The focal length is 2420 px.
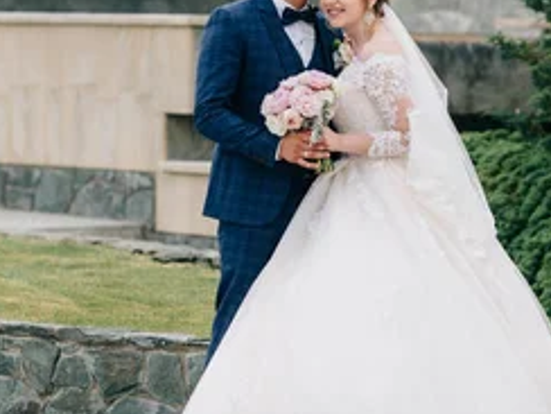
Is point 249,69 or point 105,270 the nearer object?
point 249,69

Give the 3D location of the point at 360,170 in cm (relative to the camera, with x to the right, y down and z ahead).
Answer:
(40, -17, 1134)

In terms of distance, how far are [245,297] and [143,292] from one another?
593cm

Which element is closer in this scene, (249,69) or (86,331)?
(249,69)

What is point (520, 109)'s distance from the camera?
19680 mm

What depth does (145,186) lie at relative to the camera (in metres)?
23.7

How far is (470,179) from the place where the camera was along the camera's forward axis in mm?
11412

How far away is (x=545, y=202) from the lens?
16.9m

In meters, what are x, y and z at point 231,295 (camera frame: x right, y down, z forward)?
(-0.21, 0.41, 11.40)

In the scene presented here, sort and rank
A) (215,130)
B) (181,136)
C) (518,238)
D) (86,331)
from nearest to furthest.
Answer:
(215,130)
(86,331)
(518,238)
(181,136)

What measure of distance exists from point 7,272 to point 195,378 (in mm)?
5101

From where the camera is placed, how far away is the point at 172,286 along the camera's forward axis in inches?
703

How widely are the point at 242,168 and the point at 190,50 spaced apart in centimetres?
1219

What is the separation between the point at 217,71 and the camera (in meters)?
11.2

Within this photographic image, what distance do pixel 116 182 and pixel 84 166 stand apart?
1.48ft

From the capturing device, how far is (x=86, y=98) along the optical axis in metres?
24.2

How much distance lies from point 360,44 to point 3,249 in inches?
353

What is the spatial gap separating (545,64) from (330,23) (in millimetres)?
6001

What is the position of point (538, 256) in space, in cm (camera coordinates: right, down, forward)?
(182, 34, 1678)

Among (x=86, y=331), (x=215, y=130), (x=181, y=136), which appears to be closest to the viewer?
(x=215, y=130)

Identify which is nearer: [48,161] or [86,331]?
[86,331]

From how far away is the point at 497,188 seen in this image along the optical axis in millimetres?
17463

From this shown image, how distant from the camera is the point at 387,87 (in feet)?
36.7
